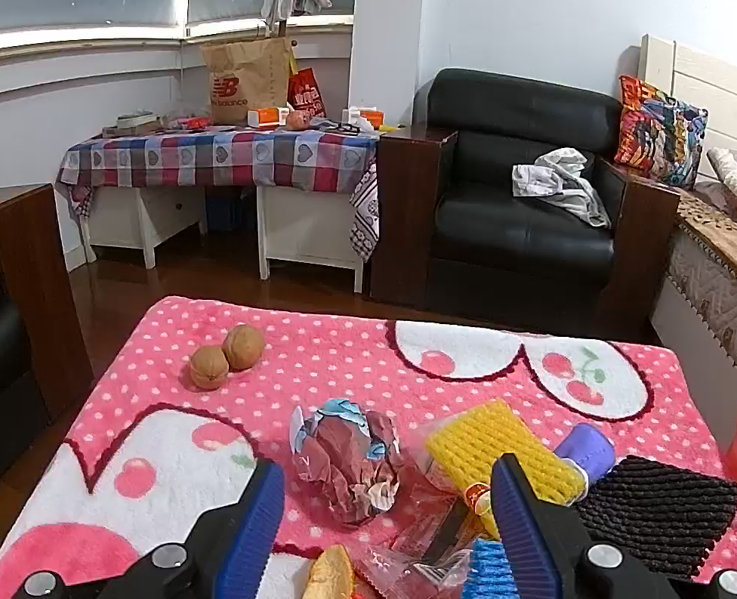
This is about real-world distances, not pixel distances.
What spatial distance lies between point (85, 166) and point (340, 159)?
41.89 inches

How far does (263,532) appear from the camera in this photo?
0.095 m

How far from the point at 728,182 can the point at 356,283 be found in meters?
1.364

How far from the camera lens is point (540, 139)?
1597 millimetres

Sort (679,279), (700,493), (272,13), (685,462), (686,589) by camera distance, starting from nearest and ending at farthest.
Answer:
1. (686,589)
2. (700,493)
3. (685,462)
4. (679,279)
5. (272,13)

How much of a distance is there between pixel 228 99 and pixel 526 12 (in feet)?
4.156

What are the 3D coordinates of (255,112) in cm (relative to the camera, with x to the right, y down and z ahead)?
(-42.0, -70.1, 160.6)

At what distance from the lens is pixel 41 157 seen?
1450 millimetres

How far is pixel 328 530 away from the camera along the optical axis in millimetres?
242

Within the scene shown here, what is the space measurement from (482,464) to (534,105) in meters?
1.698

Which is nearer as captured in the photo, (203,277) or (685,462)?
(685,462)

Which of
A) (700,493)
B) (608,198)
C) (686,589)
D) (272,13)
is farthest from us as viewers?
(272,13)

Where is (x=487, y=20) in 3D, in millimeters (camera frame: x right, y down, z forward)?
(482, -1193, 1671)

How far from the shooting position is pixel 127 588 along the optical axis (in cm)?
5.9

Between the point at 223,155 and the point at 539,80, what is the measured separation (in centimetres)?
129.6

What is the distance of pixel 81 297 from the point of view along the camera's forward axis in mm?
1523

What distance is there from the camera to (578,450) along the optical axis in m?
0.255

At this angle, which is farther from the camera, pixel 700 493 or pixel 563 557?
pixel 700 493

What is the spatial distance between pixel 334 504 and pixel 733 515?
0.225 meters

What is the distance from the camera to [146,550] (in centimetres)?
21.4

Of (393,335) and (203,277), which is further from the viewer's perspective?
(203,277)

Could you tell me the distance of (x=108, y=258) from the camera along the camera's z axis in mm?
1829

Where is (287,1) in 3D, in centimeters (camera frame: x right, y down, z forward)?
(-33.8, -122.3, 160.1)
